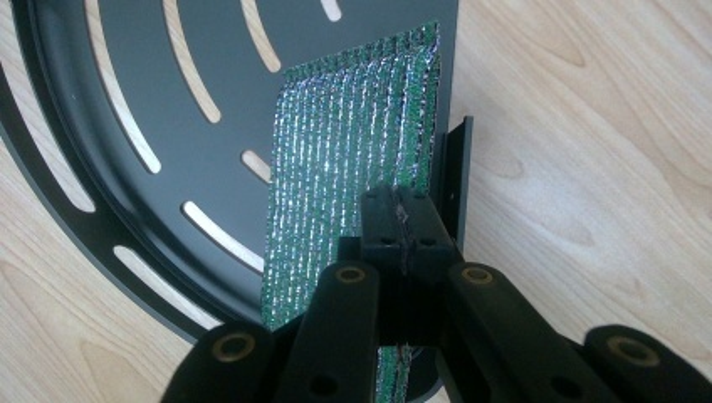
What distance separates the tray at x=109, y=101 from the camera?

approx. 18.6 centimetres

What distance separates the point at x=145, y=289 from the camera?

approx. 15.6 centimetres

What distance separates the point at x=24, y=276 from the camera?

approx. 18.8 centimetres

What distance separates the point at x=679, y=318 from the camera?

approx. 18.6 centimetres

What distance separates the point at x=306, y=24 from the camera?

approx. 18.6 centimetres

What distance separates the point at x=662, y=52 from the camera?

approx. 18.6 centimetres

